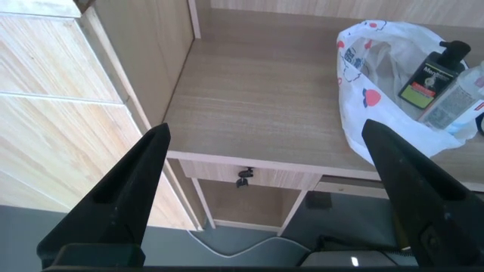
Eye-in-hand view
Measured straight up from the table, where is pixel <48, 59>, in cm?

18.0 centimeters

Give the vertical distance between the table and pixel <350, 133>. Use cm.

4.1 centimeters

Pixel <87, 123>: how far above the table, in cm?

4.7 centimeters

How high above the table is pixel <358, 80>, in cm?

10.5 centimeters

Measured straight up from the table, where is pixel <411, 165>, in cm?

30.3 centimeters

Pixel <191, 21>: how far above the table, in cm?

4.2 centimeters

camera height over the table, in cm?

38.6 centimeters

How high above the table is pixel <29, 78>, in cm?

14.3 centimeters

